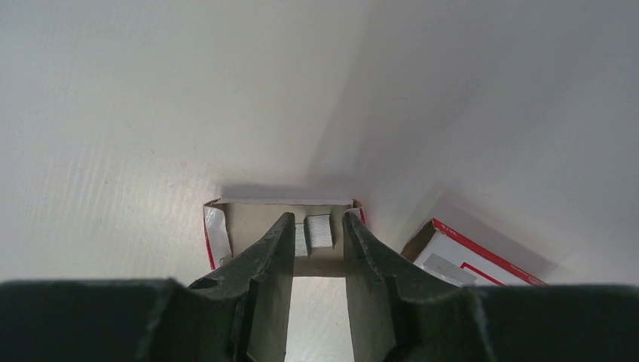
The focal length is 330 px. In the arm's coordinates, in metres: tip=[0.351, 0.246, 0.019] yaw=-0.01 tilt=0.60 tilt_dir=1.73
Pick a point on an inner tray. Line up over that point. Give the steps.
Inner tray: at (249, 220)
Where the gripper would land: (320, 211)
Gap right in the image: about -0.036 m
Gap up in the image: about -0.005 m
Image right, in the arm's axes = (cos(yaw), sin(yaw)) = (cos(-0.01), sin(-0.01)) = (1.000, -0.010)
Image up, in the arm's axes = (-sin(yaw), cos(yaw)) = (0.010, 1.000)
Move = gap right * image right + gap up * image up = -0.036 * (1.000, -0.010) + (-0.005) * (0.010, 1.000) = (-0.036, -0.005) m
Goal = tip + move = (0.351, 0.246) + (-0.036, -0.005) = (0.315, 0.241) m
Length of the move = sqrt((-0.036)^2 + (-0.005)^2) = 0.036 m
Lined up before the move (within 0.02 m)? 0.036 >= 0.02, so no
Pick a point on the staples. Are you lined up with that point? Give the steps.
Staples: at (319, 234)
Where the gripper would land: (320, 211)
Gap right in the image: about -0.001 m
Gap up in the image: about -0.012 m
Image right, in the arm's axes = (cos(yaw), sin(yaw)) = (cos(-0.01), sin(-0.01)) = (1.000, -0.010)
Image up, in the arm's axes = (-sin(yaw), cos(yaw)) = (0.010, 1.000)
Move = gap right * image right + gap up * image up = -0.001 * (1.000, -0.010) + (-0.012) * (0.010, 1.000) = (-0.001, -0.012) m
Goal = tip + move = (0.351, 0.246) + (-0.001, -0.012) = (0.350, 0.234) m
Length of the move = sqrt((-0.001)^2 + (-0.012)^2) = 0.012 m
Lined up (within 0.02 m)? 0.012 < 0.02, so yes
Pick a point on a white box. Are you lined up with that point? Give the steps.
White box: at (471, 260)
Where the gripper would land: (320, 211)
Gap right in the image: about 0.068 m
Gap up in the image: about -0.015 m
Image right, in the arm's axes = (cos(yaw), sin(yaw)) = (cos(-0.01), sin(-0.01)) = (1.000, -0.010)
Image up, in the arm's axes = (-sin(yaw), cos(yaw)) = (0.010, 1.000)
Move = gap right * image right + gap up * image up = 0.068 * (1.000, -0.010) + (-0.015) * (0.010, 1.000) = (0.068, -0.016) m
Goal = tip + move = (0.351, 0.246) + (0.068, -0.016) = (0.419, 0.230) m
Length of the move = sqrt(0.068^2 + (-0.016)^2) = 0.070 m
Lined up (within 0.02 m)? 0.070 >= 0.02, so no
